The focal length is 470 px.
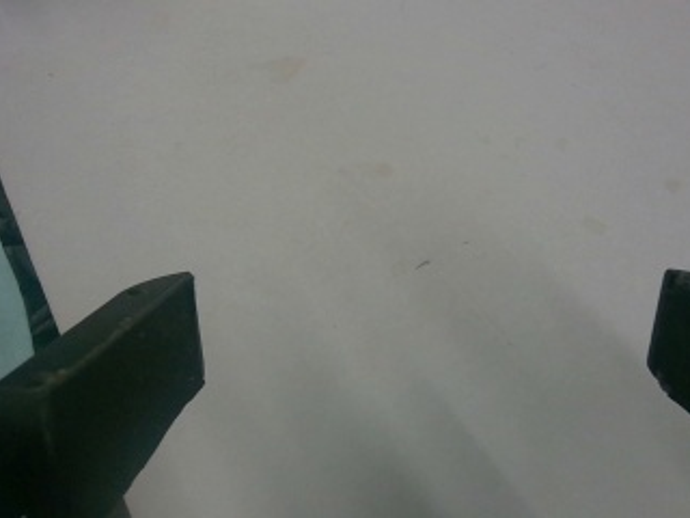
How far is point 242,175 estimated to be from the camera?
0.208 metres

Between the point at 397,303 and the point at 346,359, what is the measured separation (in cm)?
2.7

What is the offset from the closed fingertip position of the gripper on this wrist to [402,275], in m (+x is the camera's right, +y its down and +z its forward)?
(0.003, 0.000, 0.062)

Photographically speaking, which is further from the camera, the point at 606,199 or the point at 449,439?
the point at 606,199

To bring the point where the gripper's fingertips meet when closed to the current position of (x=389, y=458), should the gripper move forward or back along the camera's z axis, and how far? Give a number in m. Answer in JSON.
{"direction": "forward", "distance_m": 0.029}

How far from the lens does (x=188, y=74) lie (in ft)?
0.825

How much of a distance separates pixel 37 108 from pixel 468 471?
0.259m

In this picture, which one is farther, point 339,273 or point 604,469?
point 339,273

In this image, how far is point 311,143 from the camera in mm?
215

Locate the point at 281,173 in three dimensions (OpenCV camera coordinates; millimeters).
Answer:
(-27, -37, 206)

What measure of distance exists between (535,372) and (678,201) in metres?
0.099

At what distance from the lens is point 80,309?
17.9 cm

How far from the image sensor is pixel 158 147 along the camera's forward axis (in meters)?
0.222

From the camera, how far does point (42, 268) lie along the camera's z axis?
0.191 metres

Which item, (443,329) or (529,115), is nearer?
(443,329)

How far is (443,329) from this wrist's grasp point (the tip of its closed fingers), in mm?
55

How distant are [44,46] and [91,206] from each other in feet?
0.445

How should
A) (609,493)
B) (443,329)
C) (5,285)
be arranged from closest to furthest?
(609,493)
(443,329)
(5,285)

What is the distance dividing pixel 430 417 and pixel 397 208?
0.084 meters

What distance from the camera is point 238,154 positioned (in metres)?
0.215

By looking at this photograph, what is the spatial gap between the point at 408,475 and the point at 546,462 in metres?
0.041

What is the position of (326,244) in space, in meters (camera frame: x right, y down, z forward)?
(-0.007, -0.006, 0.184)

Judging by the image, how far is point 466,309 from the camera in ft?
0.536

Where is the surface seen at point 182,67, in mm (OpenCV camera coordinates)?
(-86, -101, 255)

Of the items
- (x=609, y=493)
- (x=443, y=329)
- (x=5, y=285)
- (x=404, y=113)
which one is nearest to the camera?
(x=609, y=493)

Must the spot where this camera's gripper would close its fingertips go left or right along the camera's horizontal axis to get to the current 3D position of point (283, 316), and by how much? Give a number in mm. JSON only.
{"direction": "left", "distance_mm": 40}

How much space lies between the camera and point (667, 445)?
0.133 metres
